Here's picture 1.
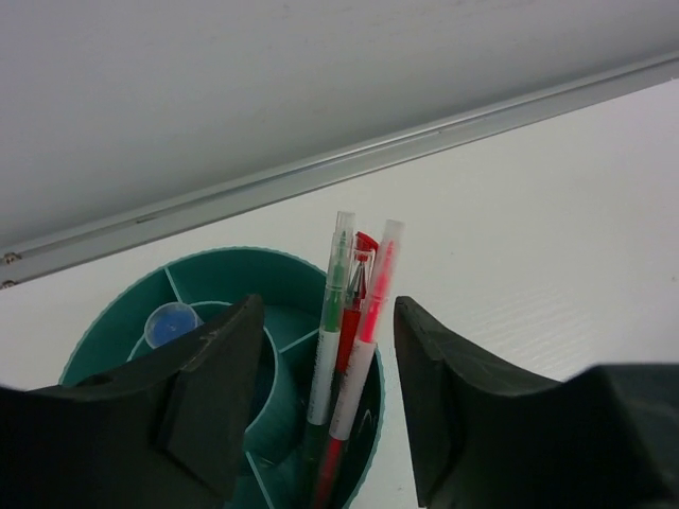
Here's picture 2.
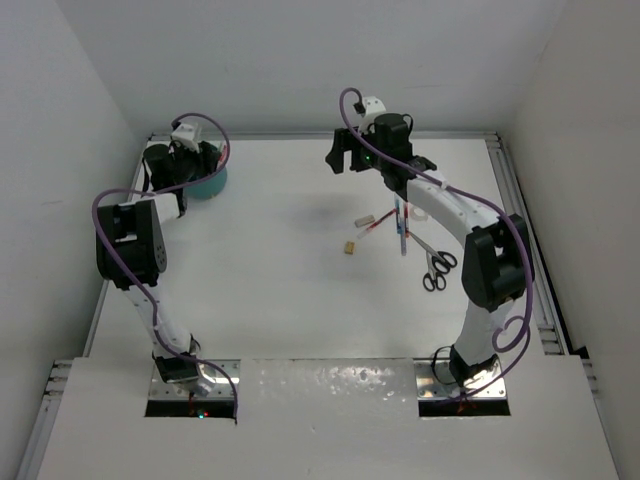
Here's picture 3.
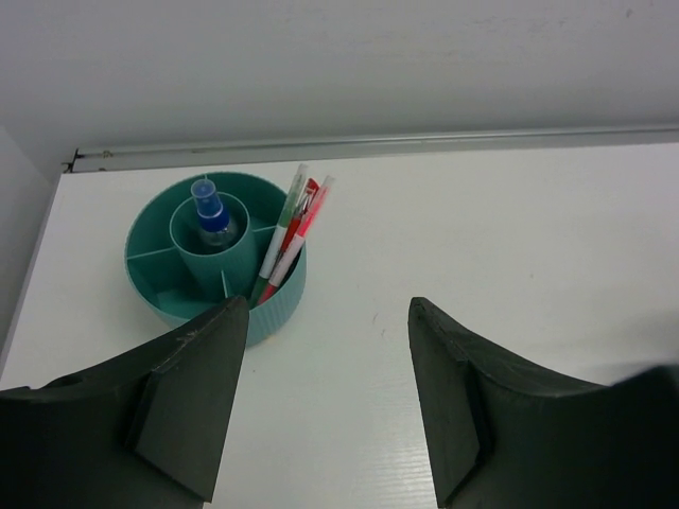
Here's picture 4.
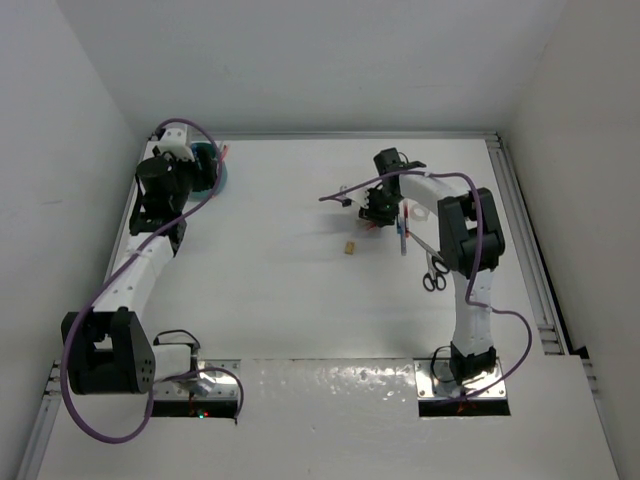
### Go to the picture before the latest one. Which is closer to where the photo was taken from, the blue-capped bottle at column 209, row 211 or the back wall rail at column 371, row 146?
The blue-capped bottle.

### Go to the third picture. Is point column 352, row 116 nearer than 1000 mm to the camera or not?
Yep.

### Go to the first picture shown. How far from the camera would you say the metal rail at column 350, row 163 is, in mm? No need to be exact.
397 mm.

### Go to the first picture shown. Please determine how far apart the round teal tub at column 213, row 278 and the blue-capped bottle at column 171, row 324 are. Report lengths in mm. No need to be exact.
99 mm.

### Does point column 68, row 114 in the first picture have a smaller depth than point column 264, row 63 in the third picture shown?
Yep.

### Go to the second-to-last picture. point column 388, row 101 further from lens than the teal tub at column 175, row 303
Yep.

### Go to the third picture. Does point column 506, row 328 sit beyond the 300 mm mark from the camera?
Yep.

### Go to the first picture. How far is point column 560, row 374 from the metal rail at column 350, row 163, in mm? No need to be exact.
250 mm.

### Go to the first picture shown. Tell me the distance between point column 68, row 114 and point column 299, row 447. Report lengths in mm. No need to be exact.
295 mm.

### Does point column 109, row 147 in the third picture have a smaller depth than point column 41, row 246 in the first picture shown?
Nope.

